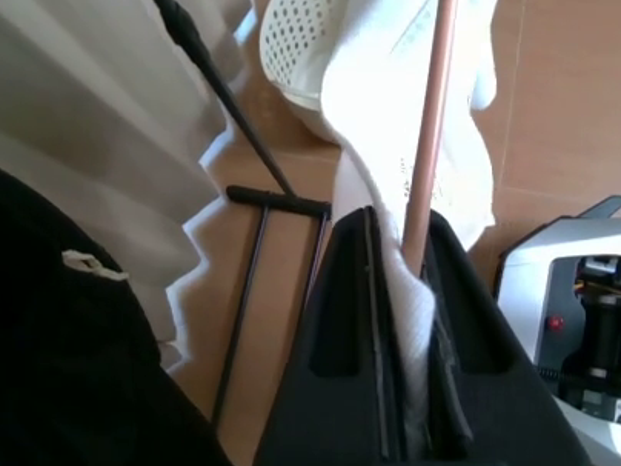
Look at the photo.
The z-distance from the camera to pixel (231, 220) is 140.8 centimeters.
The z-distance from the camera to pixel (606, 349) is 97.4 centimeters.
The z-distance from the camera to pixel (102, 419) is 38.0 centimeters.
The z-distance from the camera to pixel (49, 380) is 36.3 centimeters.
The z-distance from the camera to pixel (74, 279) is 42.6 centimeters.
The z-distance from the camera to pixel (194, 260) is 138.7 centimeters.
